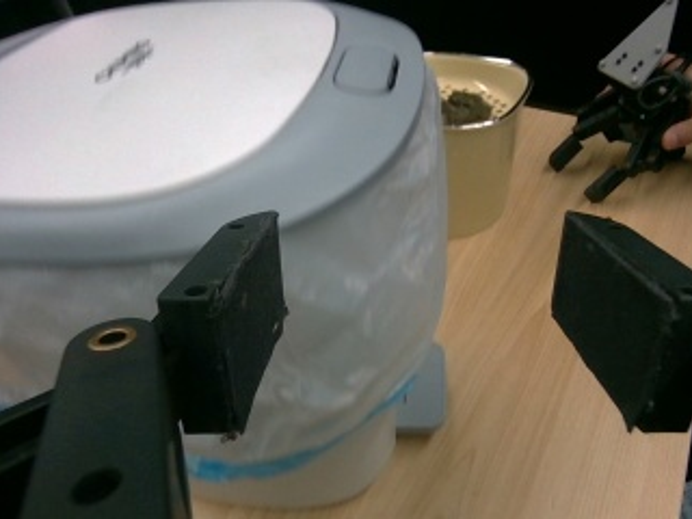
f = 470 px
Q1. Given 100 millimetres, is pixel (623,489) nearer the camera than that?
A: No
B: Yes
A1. A

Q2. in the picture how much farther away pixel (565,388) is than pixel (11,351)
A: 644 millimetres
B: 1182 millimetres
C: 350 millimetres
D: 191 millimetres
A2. D

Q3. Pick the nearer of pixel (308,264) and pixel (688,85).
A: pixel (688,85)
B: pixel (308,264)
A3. B

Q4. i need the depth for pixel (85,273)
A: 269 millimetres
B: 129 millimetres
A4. B

